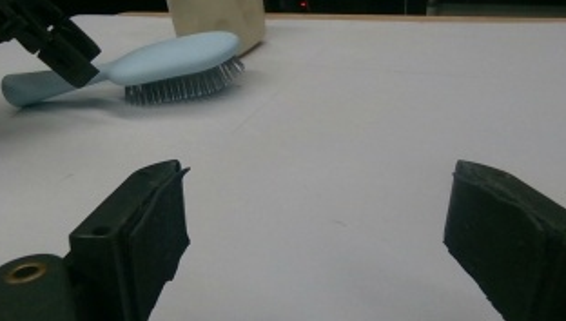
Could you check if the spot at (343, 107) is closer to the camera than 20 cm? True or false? False.
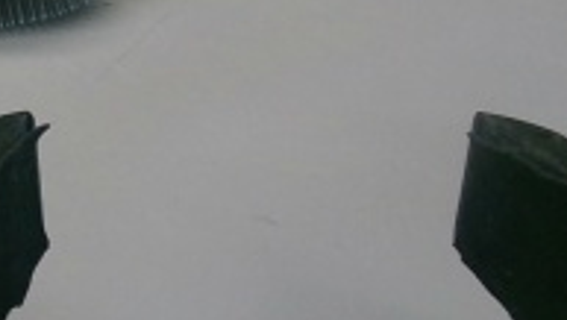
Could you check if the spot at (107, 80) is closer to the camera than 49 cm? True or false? True.
